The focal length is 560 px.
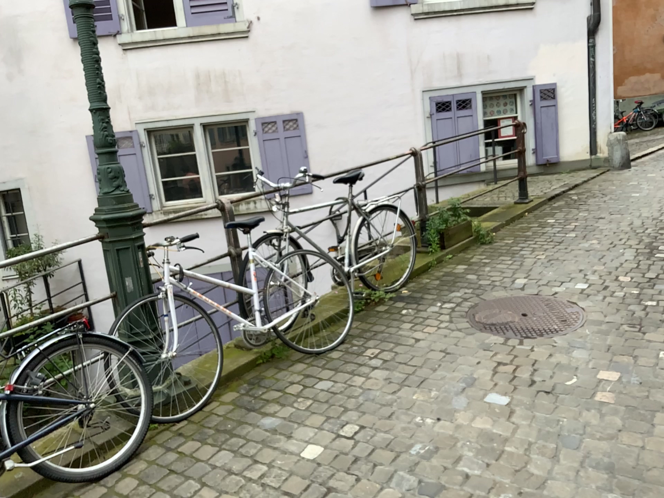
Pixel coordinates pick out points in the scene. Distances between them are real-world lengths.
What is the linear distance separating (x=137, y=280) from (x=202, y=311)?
42 cm

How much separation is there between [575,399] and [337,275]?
75.5 inches

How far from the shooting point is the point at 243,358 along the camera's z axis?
344cm

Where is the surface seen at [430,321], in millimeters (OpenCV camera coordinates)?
(685, 476, 3666)

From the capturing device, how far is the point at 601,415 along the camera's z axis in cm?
242

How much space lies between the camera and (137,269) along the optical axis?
2.88m

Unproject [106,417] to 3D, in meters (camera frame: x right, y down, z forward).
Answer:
(-1.11, 0.85, 2.81)

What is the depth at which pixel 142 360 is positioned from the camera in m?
2.77

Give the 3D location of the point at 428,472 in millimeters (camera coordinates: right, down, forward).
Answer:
(405, 888, 2223)

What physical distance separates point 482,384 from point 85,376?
1910 mm

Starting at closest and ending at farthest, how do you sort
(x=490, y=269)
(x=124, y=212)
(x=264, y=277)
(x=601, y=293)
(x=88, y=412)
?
(x=88, y=412), (x=124, y=212), (x=264, y=277), (x=601, y=293), (x=490, y=269)

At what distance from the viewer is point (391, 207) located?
418 cm

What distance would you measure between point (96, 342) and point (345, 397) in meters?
1.25

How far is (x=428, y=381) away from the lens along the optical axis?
2914 millimetres

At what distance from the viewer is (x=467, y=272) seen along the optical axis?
4512 millimetres

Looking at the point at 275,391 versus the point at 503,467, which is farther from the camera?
the point at 275,391

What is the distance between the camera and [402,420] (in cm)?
260

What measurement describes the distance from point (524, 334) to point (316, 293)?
130 centimetres

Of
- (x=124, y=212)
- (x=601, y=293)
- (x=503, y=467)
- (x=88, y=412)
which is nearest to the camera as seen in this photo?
(x=503, y=467)

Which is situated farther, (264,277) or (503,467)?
(264,277)

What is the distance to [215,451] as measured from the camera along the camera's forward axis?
8.43 ft

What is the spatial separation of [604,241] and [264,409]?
337 cm
